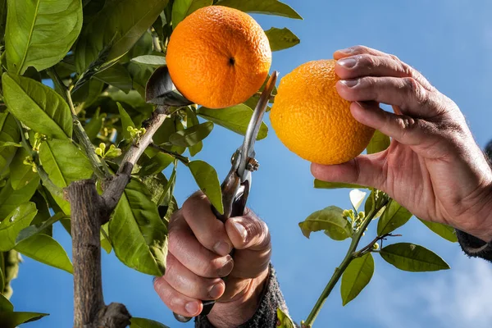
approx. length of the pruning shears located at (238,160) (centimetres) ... 21.5
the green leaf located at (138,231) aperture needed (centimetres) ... 4.3
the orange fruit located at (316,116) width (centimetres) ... 8.1
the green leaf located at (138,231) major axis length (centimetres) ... 7.4
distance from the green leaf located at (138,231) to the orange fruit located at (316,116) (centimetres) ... 16.4
